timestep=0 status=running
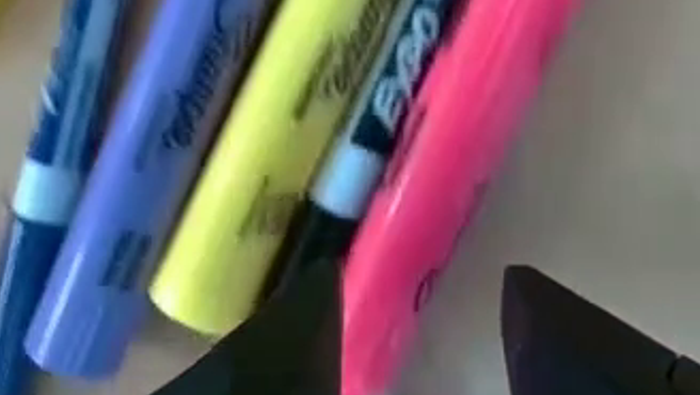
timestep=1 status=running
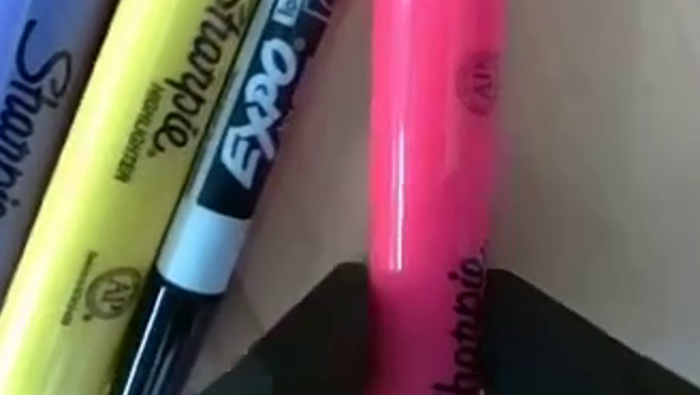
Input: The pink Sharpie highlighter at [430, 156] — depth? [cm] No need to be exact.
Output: 8
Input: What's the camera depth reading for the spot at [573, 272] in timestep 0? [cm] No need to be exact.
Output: 13
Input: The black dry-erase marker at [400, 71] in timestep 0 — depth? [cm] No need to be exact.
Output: 12
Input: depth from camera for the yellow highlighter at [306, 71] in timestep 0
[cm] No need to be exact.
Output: 12
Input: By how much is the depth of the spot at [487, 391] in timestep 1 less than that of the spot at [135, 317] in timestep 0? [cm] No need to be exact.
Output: 3
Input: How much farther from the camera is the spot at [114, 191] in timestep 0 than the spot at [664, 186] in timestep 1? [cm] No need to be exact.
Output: 3
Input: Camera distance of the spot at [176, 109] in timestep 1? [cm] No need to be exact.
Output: 9
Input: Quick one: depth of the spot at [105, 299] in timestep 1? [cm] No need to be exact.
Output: 9
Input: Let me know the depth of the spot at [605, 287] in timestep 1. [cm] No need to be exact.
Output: 10
